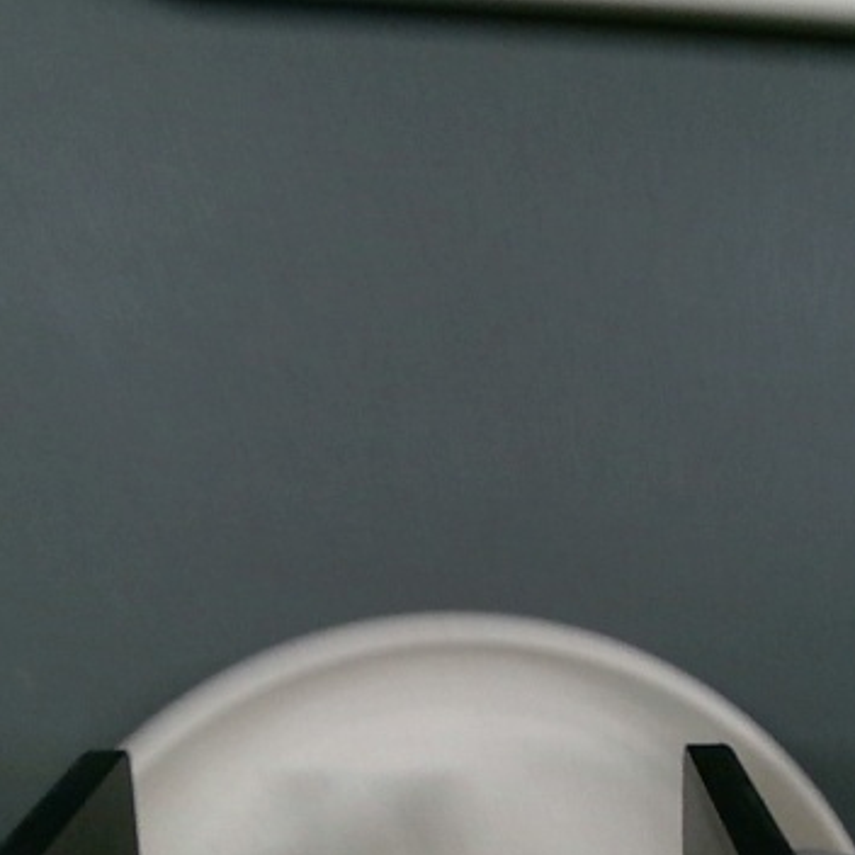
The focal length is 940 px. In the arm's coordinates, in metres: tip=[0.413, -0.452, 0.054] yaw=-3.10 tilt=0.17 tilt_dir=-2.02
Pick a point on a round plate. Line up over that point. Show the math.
Round plate: pixel (428, 788)
Where the gripper would land: (409, 737)
Error right in the image ≈ 0.005 m
Error up in the image ≈ -0.011 m
Image right, in the arm's axes = (cos(yaw), sin(yaw)) = (cos(-3.10), sin(-3.10)) = (-0.999, -0.042)
Image up, in the arm's axes = (-sin(yaw), cos(yaw)) = (0.042, -0.999)
Move = error right × image right + error up × image up = 0.005 × (-0.999, -0.042) + (-0.011) × (0.042, -0.999) = (-0.005, 0.011) m
Target = tip + move = (0.413, -0.452) + (-0.005, 0.011) = (0.408, -0.441) m
Length of the move = √((-0.005)² + 0.011²) = 0.012 m
Lined up before the move (within 0.02 m)? 0.012 < 0.02, so yes
